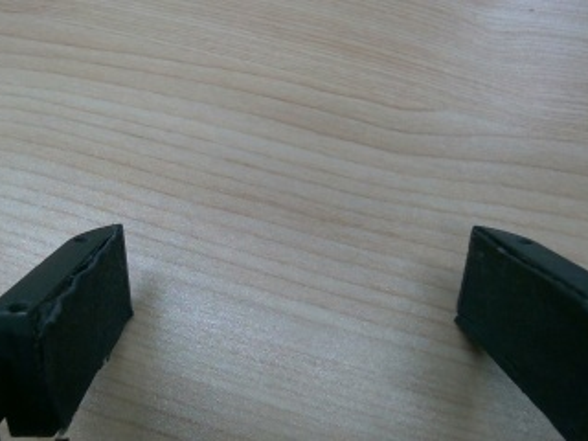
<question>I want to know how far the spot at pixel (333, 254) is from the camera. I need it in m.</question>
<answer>0.108</answer>
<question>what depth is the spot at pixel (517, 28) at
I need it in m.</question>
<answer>0.159</answer>
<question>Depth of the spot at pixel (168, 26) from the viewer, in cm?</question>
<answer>14.7</answer>
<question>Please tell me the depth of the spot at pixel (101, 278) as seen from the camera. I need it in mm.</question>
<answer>74</answer>
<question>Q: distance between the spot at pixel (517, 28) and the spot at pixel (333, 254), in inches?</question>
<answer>4.8</answer>
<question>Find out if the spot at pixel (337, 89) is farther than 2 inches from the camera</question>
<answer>Yep.</answer>
